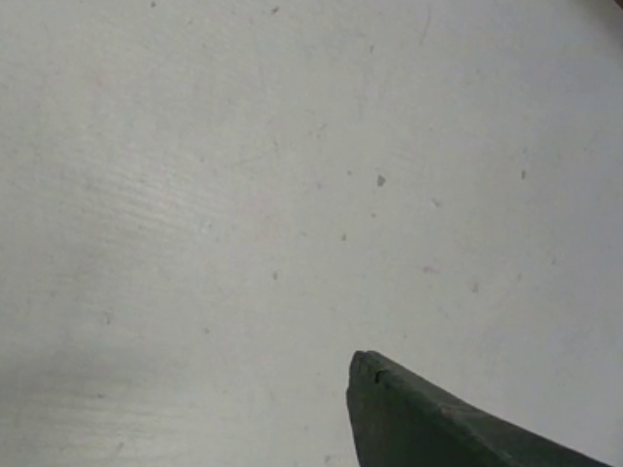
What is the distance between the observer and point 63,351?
19.8 cm

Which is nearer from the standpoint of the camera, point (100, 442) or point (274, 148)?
point (100, 442)

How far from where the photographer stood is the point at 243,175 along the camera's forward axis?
24.8cm

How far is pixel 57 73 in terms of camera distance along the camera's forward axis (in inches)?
7.55

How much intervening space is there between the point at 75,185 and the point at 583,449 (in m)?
0.398

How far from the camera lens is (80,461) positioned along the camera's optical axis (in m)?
0.204

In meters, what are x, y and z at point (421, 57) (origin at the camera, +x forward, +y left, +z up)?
(0.321, -0.043, 0.073)

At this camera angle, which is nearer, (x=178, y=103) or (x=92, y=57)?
(x=92, y=57)

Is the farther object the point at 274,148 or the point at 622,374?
the point at 622,374

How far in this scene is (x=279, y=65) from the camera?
10.17 inches

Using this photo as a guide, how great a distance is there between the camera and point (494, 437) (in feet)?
0.330

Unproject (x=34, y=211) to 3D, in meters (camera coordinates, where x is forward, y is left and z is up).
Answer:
(0.188, 0.076, 0.006)

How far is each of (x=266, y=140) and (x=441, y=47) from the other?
0.372 feet

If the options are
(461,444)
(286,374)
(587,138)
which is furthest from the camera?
(587,138)

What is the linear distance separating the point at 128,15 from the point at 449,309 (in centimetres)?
21.0

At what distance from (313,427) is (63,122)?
157 mm

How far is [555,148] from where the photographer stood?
0.421 meters

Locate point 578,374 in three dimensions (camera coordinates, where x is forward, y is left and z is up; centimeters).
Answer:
(46.9, -15.7, -8.6)

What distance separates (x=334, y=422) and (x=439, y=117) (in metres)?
0.140

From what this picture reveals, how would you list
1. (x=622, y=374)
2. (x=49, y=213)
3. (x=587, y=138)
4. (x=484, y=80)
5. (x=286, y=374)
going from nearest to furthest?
(x=49, y=213) < (x=286, y=374) < (x=484, y=80) < (x=587, y=138) < (x=622, y=374)

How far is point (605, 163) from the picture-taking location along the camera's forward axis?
1.544 ft

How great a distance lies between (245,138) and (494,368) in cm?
20.8

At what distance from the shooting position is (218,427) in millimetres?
246
